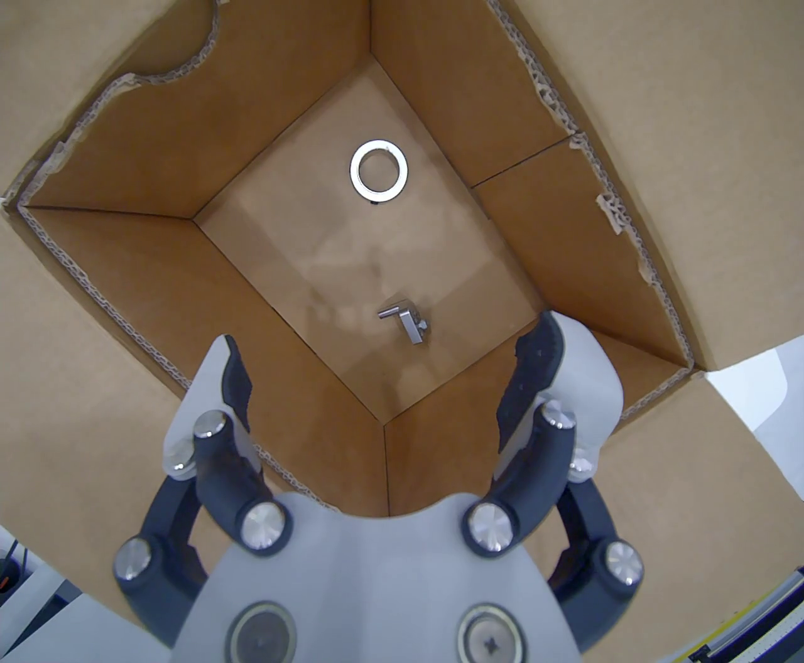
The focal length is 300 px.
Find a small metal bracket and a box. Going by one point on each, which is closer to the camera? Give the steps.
Small metal bracket: pixel (414, 325), depth: about 28.2 cm
Box: pixel (196, 203), depth: about 25.5 cm
Depths: 25.5 < 28.2
Answer: box
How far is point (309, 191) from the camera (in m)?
0.267
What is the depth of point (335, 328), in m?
0.303
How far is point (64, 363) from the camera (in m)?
0.136
